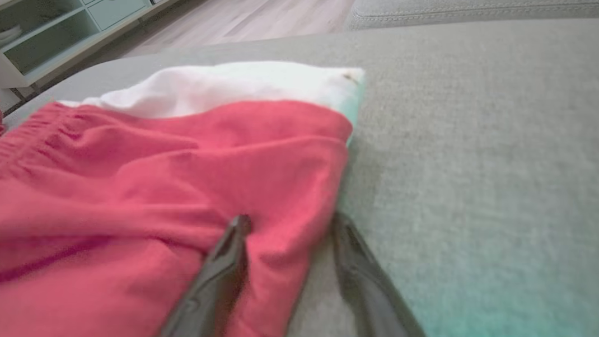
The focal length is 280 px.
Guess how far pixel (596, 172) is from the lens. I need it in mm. 95
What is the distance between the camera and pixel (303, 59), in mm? 223
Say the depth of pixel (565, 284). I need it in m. 0.072
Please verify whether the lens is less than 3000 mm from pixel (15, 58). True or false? True.
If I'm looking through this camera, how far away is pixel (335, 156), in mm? 97
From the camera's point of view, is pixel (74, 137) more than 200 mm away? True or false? False.
